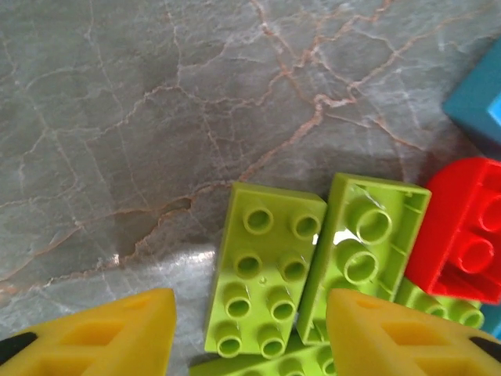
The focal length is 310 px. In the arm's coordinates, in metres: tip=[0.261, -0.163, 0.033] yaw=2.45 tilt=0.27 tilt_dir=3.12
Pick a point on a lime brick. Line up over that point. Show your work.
Lime brick: at (265, 274)
Where the gripper would land: (244, 283)
Offset right in the picture ≈ 0.009 m
Offset up in the picture ≈ 0.001 m
Picture right, in the arm's axes = (cos(yaw), sin(yaw)) = (cos(2.45), sin(2.45)) = (-0.770, 0.638)
Picture up, in the arm's axes = (-sin(yaw), cos(yaw)) = (-0.638, -0.770)
Move = offset right · picture right + offset up · picture up = 0.009 · (-0.770, 0.638) + 0.001 · (-0.638, -0.770) = (-0.008, 0.005) m
Goal = tip + move = (0.261, -0.163) + (-0.008, 0.005) = (0.253, -0.158) m
Length of the move = √((-0.008)² + 0.005²) = 0.009 m
Lined up before moving (within 0.02 m)? 0.009 < 0.02, so yes
